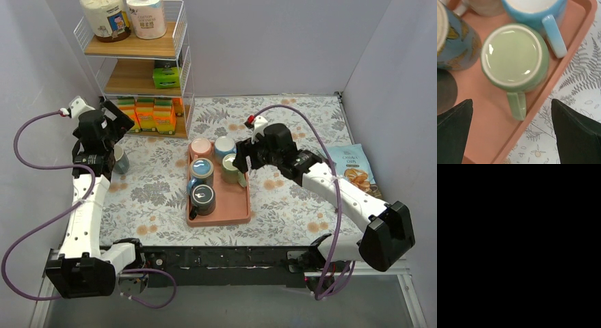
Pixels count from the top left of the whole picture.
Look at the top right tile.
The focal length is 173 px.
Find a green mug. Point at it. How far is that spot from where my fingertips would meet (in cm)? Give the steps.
Where the fingertips would meet: pixel (511, 103), depth ≈ 14.9 cm
Green mug: pixel (514, 58), depth ≈ 19.8 cm
Ahead = object depth − fingertip depth = 19.8 − 14.9 = 4.9 cm
Right of the fingertips ≈ 0.4 cm
Down from the fingertips ≈ -4.6 cm
Total distance = √(ahead² + right² + down²) = √(4.9² + 0.4² + (-4.6)²) = 6.7 cm
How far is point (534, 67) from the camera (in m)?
0.193
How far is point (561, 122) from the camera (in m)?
0.118
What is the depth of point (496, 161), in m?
0.266
